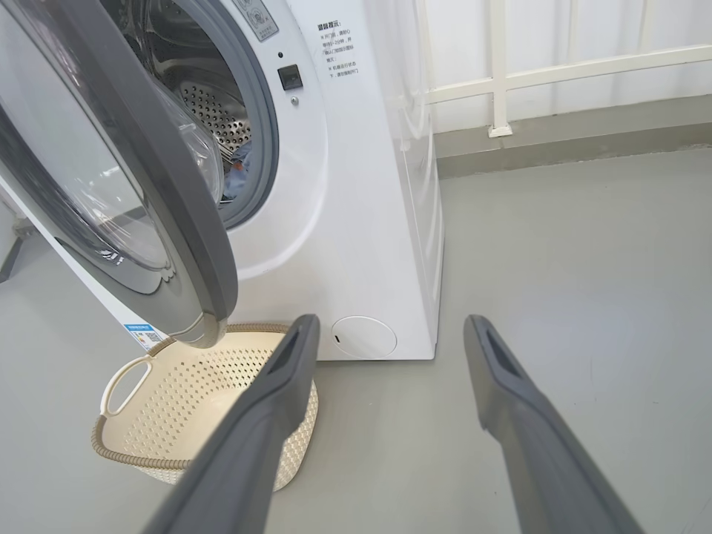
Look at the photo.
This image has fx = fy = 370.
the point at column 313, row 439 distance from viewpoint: 53.5 cm
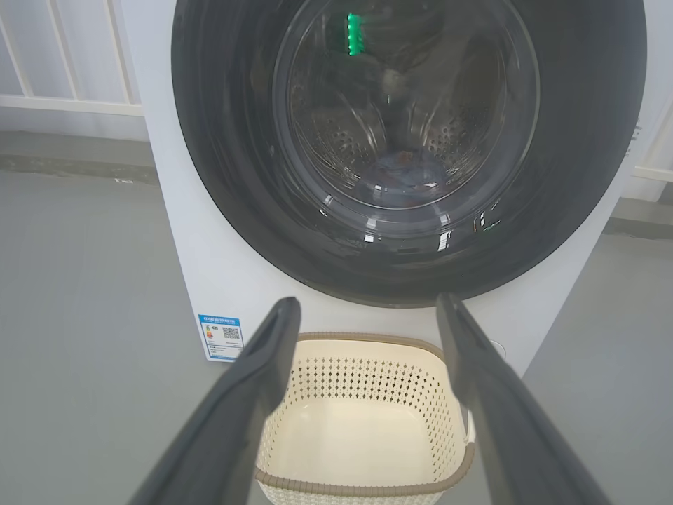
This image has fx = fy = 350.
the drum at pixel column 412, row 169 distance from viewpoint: 42.3 cm
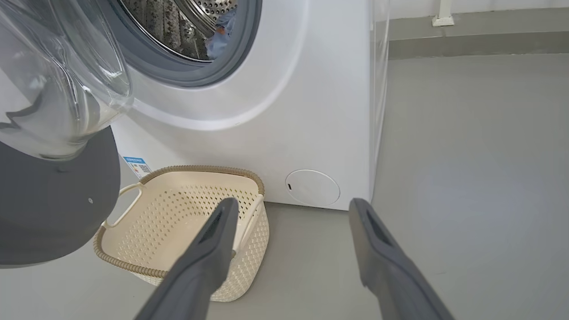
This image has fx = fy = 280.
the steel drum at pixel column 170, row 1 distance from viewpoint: 63.6 cm
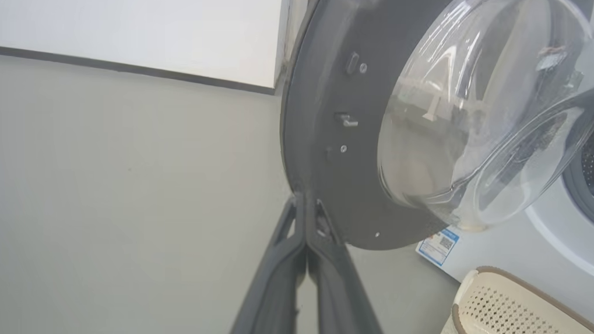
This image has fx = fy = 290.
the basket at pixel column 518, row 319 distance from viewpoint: 53.5 cm
